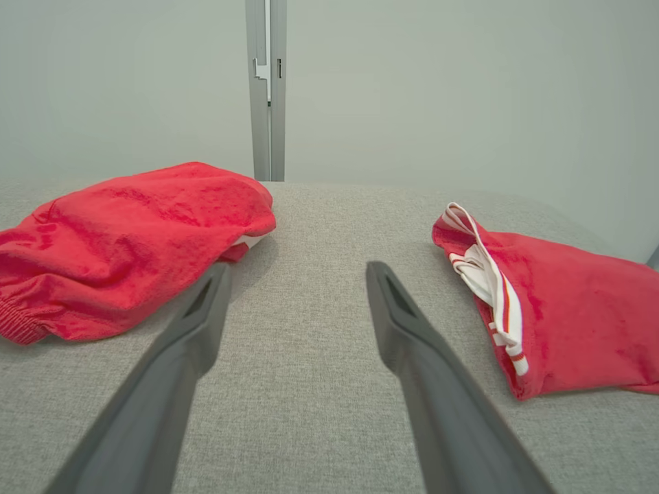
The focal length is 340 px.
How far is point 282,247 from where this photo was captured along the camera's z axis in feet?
1.053

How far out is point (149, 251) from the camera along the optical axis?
220mm

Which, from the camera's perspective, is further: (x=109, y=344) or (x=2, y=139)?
(x=2, y=139)

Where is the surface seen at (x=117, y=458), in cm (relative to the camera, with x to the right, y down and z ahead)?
(-3.5, 3.6, 5.2)

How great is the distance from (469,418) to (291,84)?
674 mm

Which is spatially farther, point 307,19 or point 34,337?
point 307,19

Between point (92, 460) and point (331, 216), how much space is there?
339 millimetres

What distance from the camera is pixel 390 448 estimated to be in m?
0.190

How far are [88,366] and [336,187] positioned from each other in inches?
13.35

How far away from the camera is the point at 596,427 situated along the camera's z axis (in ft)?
0.713

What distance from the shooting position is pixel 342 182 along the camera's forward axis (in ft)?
2.500

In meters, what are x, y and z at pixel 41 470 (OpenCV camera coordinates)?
(-0.147, 0.116, 0.150)

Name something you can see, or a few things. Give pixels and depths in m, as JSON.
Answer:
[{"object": "garment", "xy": [115, 240], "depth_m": 0.220}]

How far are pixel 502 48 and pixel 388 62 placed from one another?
19.7 centimetres

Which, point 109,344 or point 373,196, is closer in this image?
point 109,344

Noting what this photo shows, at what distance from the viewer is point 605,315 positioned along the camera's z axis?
256 mm

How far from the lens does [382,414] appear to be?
204mm

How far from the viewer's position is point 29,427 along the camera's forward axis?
164mm
